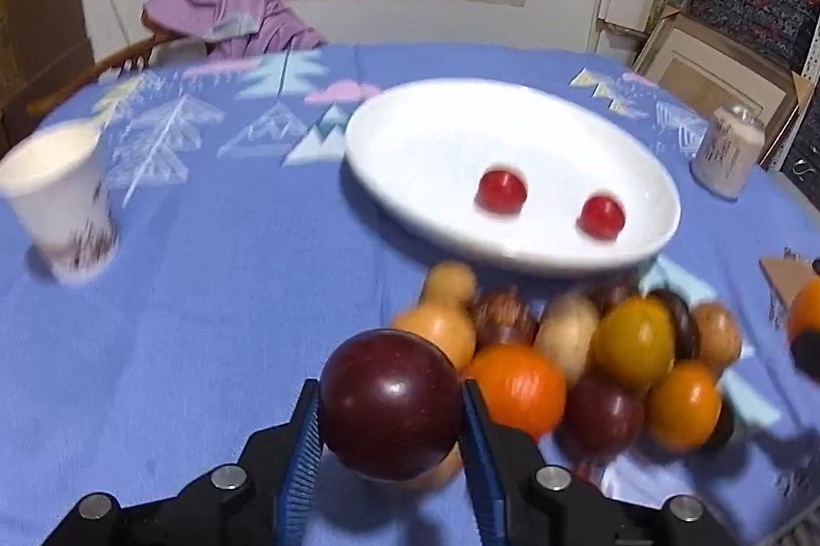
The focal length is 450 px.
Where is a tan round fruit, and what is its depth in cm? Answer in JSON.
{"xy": [451, 283], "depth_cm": 22.8}
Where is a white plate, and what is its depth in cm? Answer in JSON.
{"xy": [422, 144], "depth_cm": 35.7}
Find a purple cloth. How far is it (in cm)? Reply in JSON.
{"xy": [243, 19], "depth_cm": 87.6}
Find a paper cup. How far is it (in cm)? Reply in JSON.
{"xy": [51, 177], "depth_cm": 18.6}
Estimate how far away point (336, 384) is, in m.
0.103
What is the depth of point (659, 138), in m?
0.444
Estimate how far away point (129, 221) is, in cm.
28.7
